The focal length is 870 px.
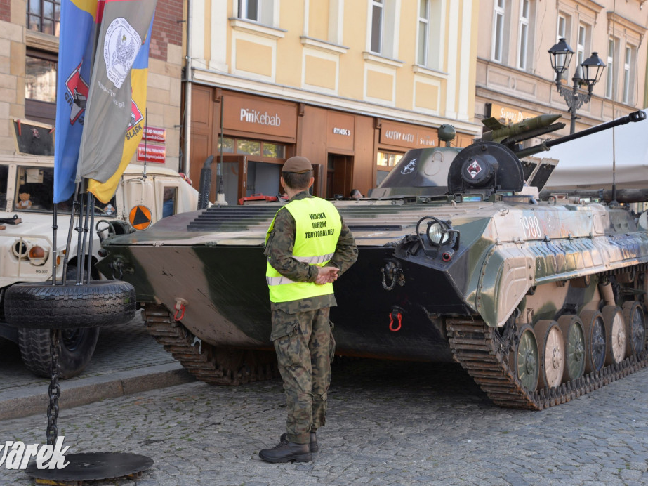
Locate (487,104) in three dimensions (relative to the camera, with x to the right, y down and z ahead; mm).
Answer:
(3716, -3151, 19910)

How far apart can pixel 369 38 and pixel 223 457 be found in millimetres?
12572

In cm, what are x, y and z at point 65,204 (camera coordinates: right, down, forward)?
(-235, -35, 794)

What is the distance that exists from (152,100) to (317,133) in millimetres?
3710

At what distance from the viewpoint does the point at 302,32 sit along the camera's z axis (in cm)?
1500

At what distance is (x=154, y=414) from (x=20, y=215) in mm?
2649

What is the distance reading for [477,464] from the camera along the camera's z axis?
16.0ft

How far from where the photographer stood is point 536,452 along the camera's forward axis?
5.14 metres

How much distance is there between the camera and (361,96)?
16398 mm

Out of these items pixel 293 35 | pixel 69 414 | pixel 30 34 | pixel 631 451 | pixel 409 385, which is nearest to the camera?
pixel 631 451

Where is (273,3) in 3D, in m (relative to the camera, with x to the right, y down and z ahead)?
(-0.83, -3.94, 14.37)

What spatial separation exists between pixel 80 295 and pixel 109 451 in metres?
1.16

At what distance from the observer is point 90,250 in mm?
4688

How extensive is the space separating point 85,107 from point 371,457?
2.51 metres

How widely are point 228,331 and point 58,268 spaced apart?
1517mm

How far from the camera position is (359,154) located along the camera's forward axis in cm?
1660

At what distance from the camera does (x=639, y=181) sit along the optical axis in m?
12.2

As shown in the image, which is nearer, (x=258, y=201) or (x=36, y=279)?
(x=36, y=279)

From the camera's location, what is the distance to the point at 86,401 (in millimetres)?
6515

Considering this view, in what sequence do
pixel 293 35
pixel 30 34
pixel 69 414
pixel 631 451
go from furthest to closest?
pixel 293 35 → pixel 30 34 → pixel 69 414 → pixel 631 451

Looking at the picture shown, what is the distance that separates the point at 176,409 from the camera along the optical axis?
20.6 ft

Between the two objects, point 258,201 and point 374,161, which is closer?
point 258,201

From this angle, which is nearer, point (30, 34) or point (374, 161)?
point (30, 34)
